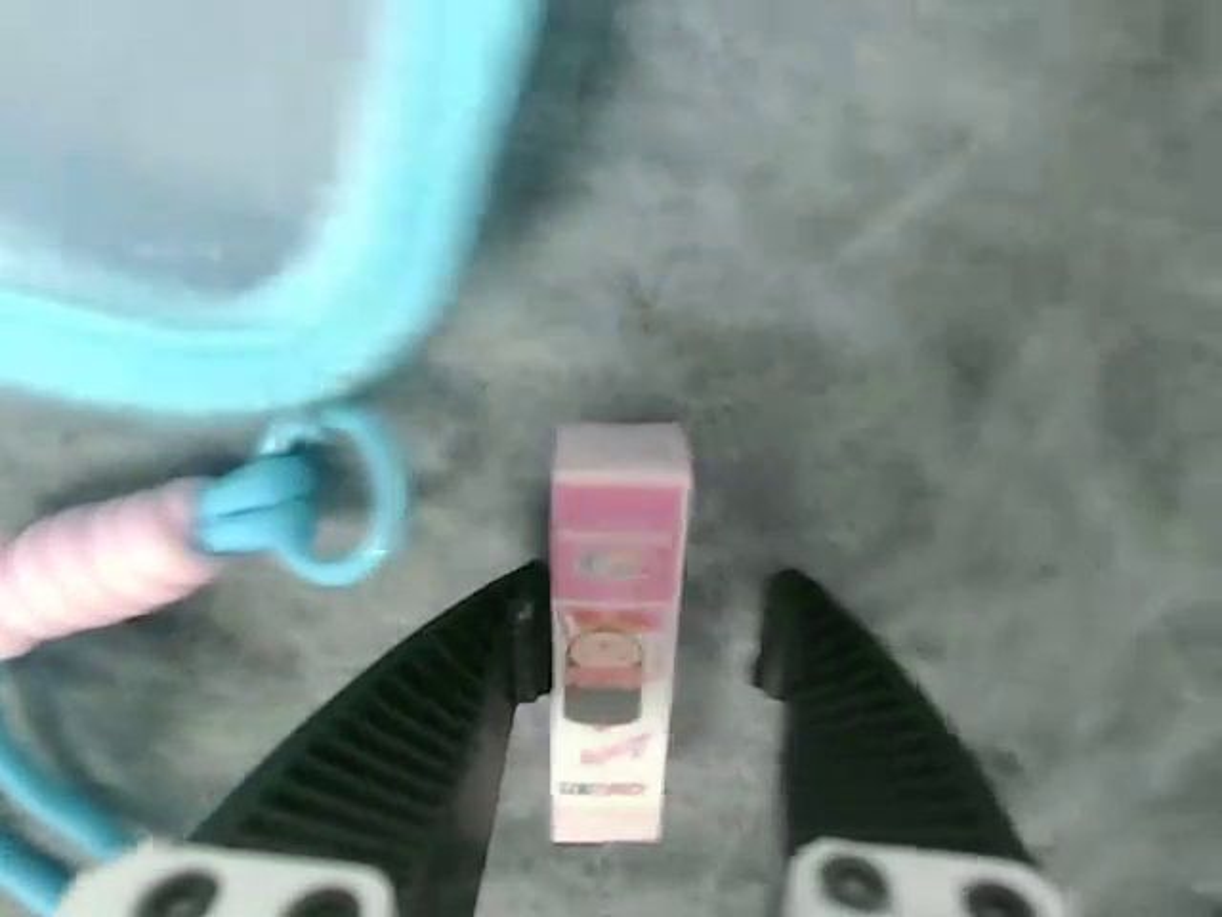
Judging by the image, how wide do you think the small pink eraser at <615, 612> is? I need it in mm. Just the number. 16
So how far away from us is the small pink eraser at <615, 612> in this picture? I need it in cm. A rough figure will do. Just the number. 11
